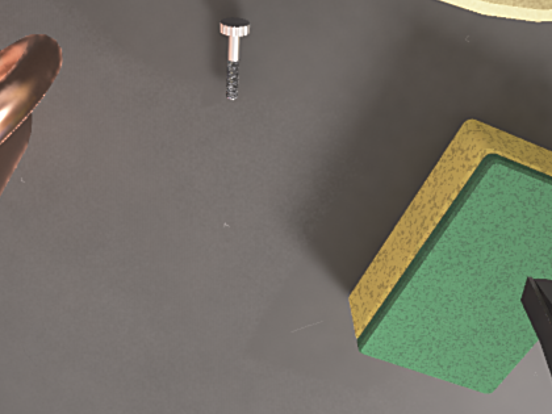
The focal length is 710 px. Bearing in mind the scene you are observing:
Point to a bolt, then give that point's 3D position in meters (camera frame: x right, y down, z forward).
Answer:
(233, 50), at (-0.014, -0.049, 0.221)

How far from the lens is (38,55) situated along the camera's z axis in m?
0.168

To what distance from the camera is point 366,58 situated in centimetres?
23.1

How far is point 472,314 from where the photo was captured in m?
0.254

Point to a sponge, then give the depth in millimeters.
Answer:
(484, 256), 240 millimeters

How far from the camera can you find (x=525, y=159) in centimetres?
23.1

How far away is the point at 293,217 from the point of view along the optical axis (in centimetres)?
26.6

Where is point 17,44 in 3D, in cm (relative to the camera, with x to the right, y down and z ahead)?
(-7.2, -4.6, 19.3)

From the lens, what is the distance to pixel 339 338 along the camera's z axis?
30.1cm

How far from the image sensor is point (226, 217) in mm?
264

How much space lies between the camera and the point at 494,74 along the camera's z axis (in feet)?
0.774
